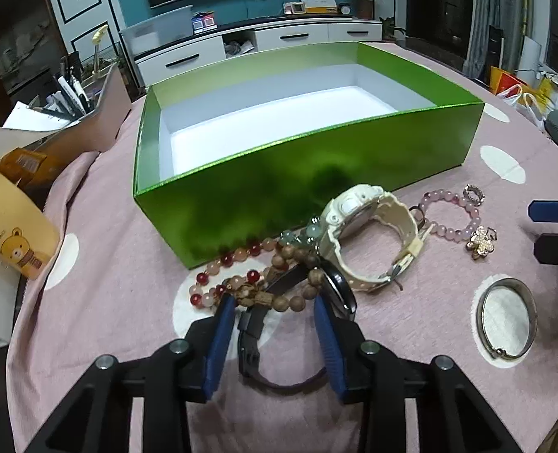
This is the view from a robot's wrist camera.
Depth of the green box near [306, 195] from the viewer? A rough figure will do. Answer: Roughly 6 inches.
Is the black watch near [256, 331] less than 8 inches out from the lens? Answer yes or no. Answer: Yes.
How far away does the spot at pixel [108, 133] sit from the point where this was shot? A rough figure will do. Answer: Roughly 11 inches.
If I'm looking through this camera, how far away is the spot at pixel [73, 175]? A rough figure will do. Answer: Roughly 9 inches.
